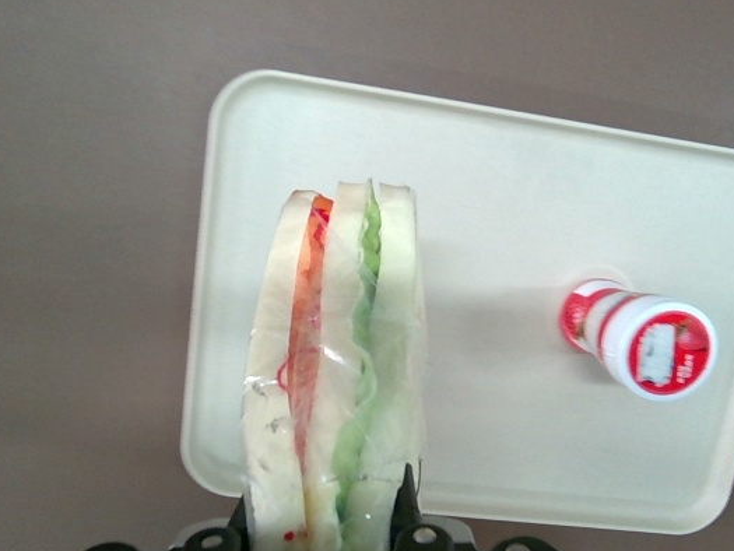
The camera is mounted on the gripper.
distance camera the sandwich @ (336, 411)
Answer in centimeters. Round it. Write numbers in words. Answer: Fourteen centimetres.
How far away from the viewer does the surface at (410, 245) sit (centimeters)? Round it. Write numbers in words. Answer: Seventeen centimetres.
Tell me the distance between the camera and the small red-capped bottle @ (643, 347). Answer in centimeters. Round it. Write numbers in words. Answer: Twenty-eight centimetres.
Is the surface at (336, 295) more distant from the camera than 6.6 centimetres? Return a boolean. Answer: True
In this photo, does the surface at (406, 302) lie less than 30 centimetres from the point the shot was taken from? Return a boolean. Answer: True
